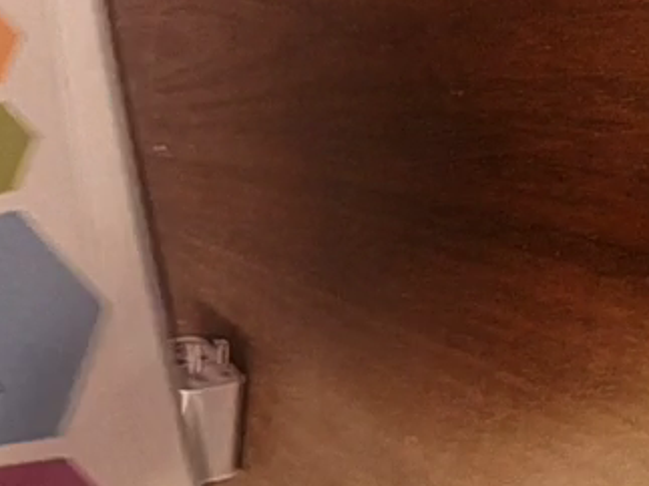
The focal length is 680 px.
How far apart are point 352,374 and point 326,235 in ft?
0.164

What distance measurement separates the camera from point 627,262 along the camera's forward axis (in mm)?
143

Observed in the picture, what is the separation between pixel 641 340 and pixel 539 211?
0.135 feet

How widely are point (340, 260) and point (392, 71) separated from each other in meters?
0.069

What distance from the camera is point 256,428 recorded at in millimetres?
303

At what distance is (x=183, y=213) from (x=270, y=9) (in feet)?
0.443

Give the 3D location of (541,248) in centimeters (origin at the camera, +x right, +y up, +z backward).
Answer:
(5.4, -0.2, -16.4)

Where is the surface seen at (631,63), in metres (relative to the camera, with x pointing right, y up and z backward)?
(0.068, 0.038, -0.137)

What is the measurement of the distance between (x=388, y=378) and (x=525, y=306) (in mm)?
65

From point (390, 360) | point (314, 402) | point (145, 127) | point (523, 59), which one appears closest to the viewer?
point (523, 59)

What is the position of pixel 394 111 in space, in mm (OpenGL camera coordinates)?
(22, 40, -206)

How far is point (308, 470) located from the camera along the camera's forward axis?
26.6cm

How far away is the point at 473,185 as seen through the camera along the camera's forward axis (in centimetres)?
18.2

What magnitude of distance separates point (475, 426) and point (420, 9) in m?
0.121

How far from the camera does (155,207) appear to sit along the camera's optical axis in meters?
0.391

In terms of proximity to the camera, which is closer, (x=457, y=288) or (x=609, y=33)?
(x=609, y=33)

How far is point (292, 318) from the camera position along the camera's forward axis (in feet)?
0.883

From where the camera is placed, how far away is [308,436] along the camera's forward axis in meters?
0.264

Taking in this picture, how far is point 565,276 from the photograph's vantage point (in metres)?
0.158

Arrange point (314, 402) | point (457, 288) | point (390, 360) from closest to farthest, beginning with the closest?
point (457, 288) → point (390, 360) → point (314, 402)

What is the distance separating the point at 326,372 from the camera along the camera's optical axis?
25.2 cm

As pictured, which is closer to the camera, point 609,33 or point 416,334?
point 609,33

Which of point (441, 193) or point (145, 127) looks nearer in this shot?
point (441, 193)
